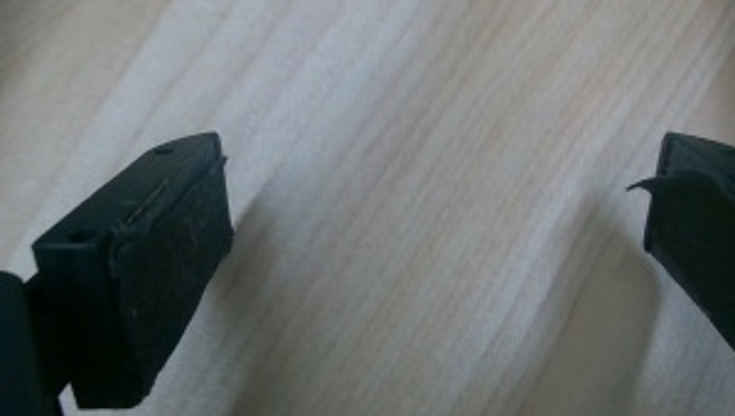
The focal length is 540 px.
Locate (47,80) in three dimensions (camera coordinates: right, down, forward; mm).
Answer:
(-68, -27, 117)

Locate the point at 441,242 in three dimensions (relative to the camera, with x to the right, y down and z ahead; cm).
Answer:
(1.4, 0.7, 10.3)

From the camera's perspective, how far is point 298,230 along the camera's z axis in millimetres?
105

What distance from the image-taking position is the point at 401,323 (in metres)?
0.10

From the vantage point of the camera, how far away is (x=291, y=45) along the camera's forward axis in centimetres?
11.7

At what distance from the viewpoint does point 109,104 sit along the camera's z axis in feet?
0.38

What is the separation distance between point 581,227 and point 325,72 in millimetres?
62

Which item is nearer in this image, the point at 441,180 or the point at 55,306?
the point at 55,306

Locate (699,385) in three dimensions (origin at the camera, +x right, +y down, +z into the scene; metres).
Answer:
(0.060, 0.032, 0.094)

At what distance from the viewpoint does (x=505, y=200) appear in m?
0.10

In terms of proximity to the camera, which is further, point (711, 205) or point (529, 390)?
point (529, 390)

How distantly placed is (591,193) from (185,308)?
0.253 feet

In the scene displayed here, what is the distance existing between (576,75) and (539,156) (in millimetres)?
22

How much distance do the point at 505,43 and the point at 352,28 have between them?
0.112ft

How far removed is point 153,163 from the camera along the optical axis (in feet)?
0.27

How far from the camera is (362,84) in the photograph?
11.3 cm

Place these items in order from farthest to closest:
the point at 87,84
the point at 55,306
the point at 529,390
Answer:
1. the point at 87,84
2. the point at 529,390
3. the point at 55,306

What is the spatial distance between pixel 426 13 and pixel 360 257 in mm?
57

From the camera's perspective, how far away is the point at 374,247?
0.340ft

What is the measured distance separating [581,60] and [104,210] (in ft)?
0.32

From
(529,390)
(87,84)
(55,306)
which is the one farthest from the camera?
(87,84)

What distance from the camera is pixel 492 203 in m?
0.10

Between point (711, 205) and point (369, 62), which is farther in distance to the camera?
point (369, 62)
